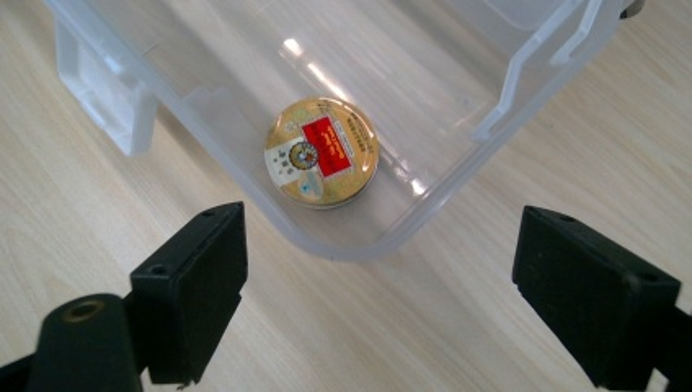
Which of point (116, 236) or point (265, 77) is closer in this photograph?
point (116, 236)

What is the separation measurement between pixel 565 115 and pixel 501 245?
11.3 cm

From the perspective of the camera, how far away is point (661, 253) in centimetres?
24.2

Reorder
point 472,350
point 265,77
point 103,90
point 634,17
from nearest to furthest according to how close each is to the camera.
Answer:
point 103,90 < point 472,350 < point 265,77 < point 634,17

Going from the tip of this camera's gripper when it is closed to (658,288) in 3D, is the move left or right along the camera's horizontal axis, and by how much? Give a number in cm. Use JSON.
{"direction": "right", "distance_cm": 4.4}

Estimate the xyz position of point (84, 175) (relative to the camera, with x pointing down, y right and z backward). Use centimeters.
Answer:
(-1.3, -17.5, -23.6)

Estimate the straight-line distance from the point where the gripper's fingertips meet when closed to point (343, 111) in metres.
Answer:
0.12

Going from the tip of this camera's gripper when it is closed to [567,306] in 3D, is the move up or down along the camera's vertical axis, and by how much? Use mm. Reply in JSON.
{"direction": "down", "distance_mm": 17}

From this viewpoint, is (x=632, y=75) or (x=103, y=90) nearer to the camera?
(x=103, y=90)

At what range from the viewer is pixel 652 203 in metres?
0.25

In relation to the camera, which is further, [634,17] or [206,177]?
[634,17]

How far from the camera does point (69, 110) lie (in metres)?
0.25

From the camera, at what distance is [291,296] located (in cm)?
22.4

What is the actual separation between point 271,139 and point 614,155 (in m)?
0.24

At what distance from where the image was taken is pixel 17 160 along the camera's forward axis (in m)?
0.24

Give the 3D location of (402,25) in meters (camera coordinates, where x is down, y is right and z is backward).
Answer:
(-0.131, 0.044, -0.272)

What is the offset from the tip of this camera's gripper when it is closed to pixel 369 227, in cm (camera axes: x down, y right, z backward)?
(1.5, 0.7, -12.3)

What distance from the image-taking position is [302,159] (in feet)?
0.69

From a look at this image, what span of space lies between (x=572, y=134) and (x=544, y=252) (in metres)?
0.22

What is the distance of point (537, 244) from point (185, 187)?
21.6cm

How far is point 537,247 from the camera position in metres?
0.09

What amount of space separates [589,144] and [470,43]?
0.12 m

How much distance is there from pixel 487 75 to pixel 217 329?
260 mm

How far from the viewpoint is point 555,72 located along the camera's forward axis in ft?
0.88

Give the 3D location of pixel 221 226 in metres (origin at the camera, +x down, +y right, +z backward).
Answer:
(0.007, -0.029, -0.082)

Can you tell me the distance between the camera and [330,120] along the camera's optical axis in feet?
0.70

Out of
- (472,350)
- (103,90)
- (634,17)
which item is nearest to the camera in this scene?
(103,90)
